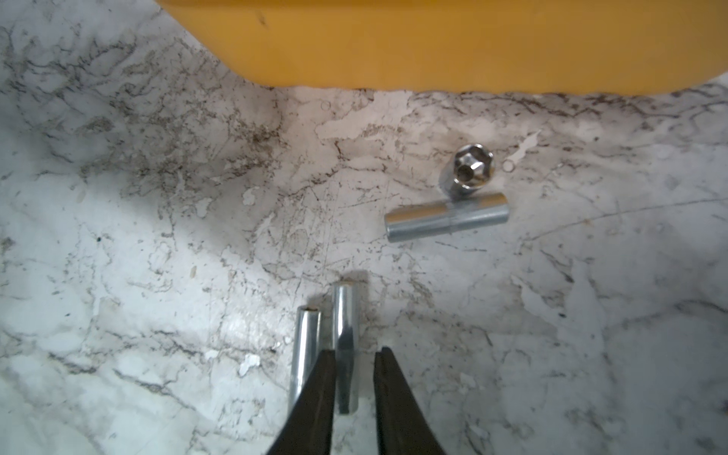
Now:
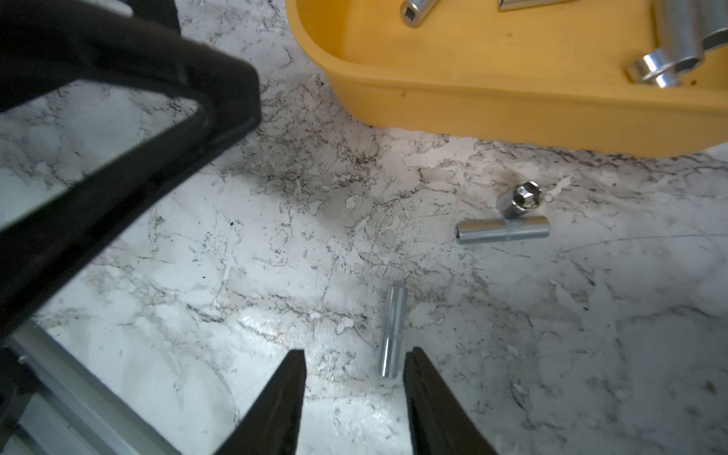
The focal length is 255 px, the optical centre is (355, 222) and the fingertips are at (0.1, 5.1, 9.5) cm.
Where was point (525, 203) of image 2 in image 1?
[473, 177]
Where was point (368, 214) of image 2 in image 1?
[273, 210]
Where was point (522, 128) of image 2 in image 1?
[459, 60]
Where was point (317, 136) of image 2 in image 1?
[202, 109]
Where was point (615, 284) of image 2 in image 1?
[600, 277]
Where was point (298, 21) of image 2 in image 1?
out of view
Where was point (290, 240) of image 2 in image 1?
[174, 255]
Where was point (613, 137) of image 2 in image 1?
[592, 64]
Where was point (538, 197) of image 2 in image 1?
[489, 167]
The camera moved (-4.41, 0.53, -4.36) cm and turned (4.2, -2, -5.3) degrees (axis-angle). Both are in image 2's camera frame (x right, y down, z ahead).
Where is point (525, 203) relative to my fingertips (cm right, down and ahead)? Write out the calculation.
In image 1: (473, 177)
Lens distortion: small
Without the rotation = (473, 177) rotated by (-4.2, 2, 5.3) degrees = (486, 207)
Disparity in x = 486 - 525 = -39 px
Pixels from centre = 486 - 355 = 131 px
Depth = (focal length · move right - pixels from centre · move ahead) / disparity = (255 · (-4.41) - 131 · (-4.36)) / (-39) = (-1124.55 - (-571.16)) / (-39) = -553.39 / (-39) = 14.2 cm
Right of the camera ≈ 9.5 cm
Down from the camera ≈ -0.9 cm
Offset = (right, down, depth) - fingertips = (9.5, -0.9, 14.2) - (0.1, 5.1, 9.5) = (9.4, -6.0, 4.7) cm
Between the fingers? no
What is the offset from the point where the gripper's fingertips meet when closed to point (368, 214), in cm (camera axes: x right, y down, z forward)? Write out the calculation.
In image 1: (273, 210)
Lens distortion: small
Without the rotation = (273, 210) rotated by (-4.2, 2, 5.3) degrees = (283, 222)
Disparity in x = 283 - 368 = -85 px
Pixels from centre = 283 - 355 = -72 px
Depth = (focal length · move right - pixels from centre · move ahead) / disparity = (255 · (-4.41) - (-72) · (-4.36)) / (-85) = (-1124.55 - 313.92) / (-85) = -1438.47 / (-85) = 16.9 cm
Right of the camera = (x - centre x) · depth / focal length = (368 - 355) · 16.9 / 255 = 0.9 cm
Down from the camera = (y - centre y) · depth / focal length = (214 - 222) · 16.9 / 255 = -0.5 cm
Offset = (right, down, depth) - fingertips = (0.9, -0.5, 16.9) - (0.1, 5.1, 9.5) = (0.8, -5.6, 7.4) cm
Between the fingers? no
